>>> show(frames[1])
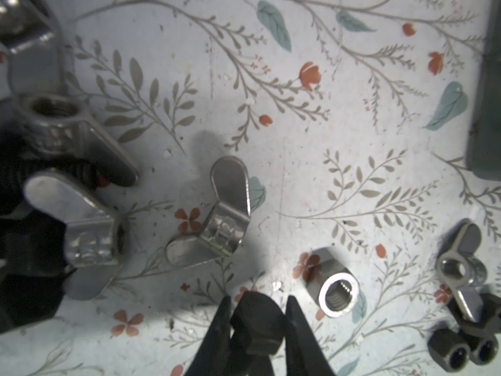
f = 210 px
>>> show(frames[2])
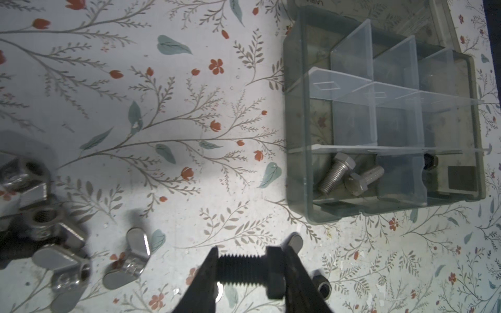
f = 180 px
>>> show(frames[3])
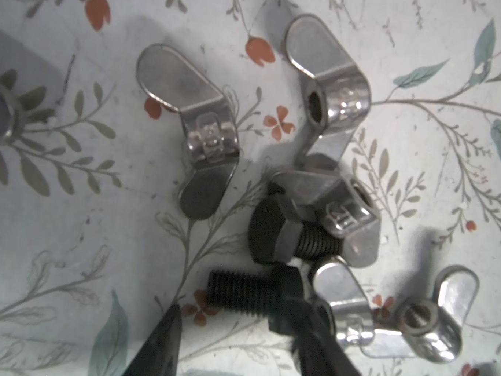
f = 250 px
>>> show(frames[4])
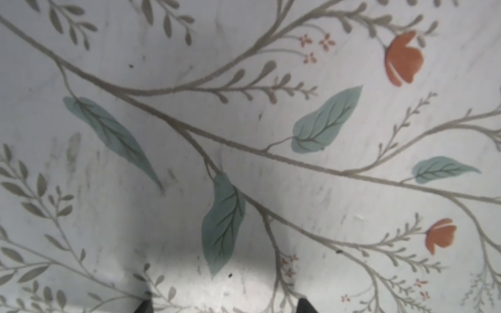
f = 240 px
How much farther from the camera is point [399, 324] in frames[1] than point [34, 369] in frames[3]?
4.5 centimetres

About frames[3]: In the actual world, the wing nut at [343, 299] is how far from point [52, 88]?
12.4 centimetres

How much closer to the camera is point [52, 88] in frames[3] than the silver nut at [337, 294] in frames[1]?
3.3 centimetres

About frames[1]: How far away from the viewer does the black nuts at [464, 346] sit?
13.1 centimetres

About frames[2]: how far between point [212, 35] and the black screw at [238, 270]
20.6 centimetres

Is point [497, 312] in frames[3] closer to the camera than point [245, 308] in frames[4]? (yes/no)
no

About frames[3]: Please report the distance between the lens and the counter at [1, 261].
8.2 centimetres

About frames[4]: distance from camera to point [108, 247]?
8.1 centimetres

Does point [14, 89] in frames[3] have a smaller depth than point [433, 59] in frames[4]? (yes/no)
yes

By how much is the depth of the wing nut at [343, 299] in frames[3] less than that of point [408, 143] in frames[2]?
11.5 centimetres

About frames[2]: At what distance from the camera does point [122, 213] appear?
15.5 centimetres

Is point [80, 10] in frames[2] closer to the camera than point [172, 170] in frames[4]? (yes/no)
no

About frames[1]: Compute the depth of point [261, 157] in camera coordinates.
10.4 centimetres

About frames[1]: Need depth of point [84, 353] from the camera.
10.1 centimetres

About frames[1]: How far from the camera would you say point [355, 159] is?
11.4 centimetres

